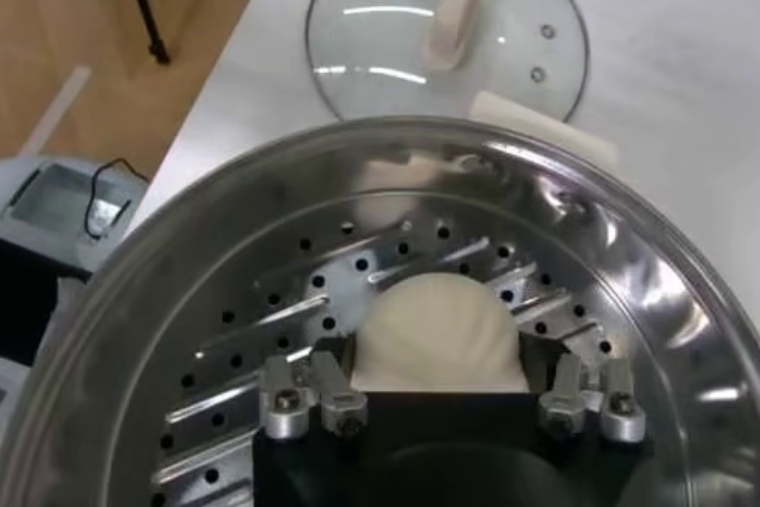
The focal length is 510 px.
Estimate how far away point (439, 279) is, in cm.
24.7
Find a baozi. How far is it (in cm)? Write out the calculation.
Position in the image: (434, 336)
Opposite edges: (357, 333), (518, 333)
Size in pixels = 518 - 357 = 161 px
Real size ≈ 7.5 cm
Distance = focal length · real size / size in pixels = 510 · 7.5 / 161 = 23.8 cm
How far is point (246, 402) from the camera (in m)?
0.25
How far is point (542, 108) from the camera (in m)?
0.49
